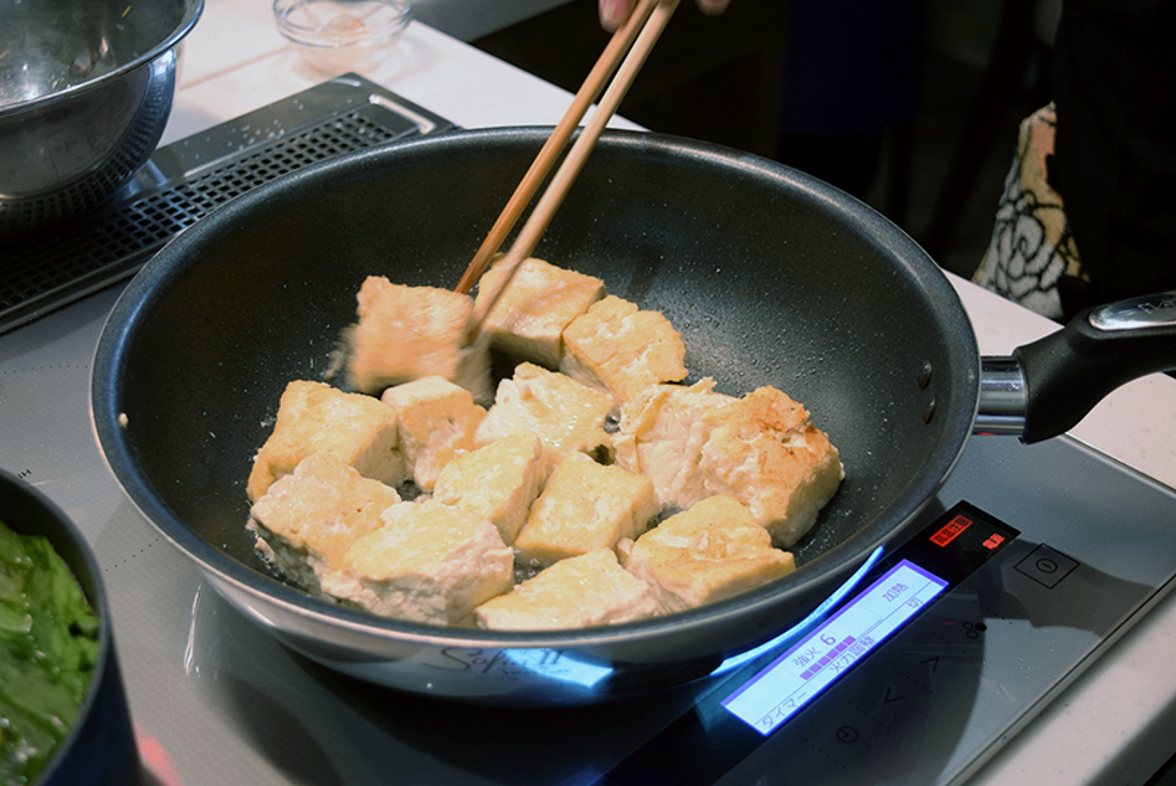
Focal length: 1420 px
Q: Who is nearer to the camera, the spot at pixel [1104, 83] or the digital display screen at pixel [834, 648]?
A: The digital display screen at pixel [834, 648]
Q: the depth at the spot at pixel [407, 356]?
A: Around 58 centimetres
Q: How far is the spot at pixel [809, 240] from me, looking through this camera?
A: Around 58 centimetres
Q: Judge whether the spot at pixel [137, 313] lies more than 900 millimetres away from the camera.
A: No
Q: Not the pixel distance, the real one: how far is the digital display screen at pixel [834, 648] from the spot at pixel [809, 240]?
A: Around 18 centimetres
